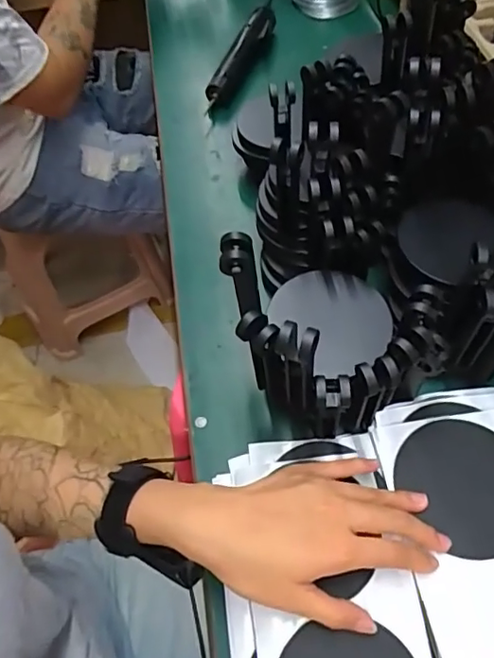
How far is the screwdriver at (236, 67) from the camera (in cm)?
76.1
